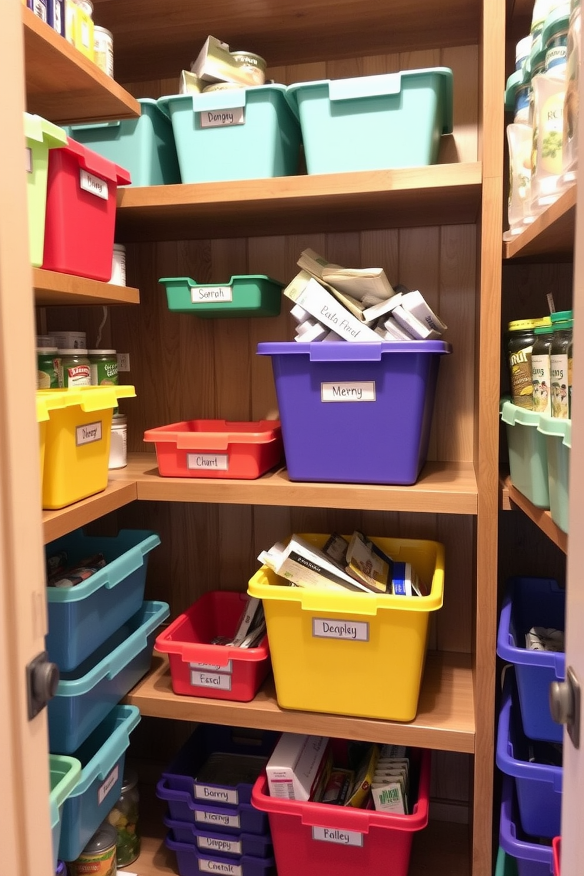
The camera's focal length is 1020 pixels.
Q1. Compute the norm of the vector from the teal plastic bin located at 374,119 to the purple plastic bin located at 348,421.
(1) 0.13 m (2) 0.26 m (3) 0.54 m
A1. 3

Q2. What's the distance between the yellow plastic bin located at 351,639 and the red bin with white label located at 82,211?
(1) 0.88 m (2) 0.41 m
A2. 1

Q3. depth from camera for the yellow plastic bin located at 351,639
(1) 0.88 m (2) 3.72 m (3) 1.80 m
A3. 3

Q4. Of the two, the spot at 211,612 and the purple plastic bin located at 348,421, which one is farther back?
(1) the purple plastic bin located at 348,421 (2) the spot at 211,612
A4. 2

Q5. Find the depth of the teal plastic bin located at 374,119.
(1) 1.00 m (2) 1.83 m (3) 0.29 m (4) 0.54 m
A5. 2

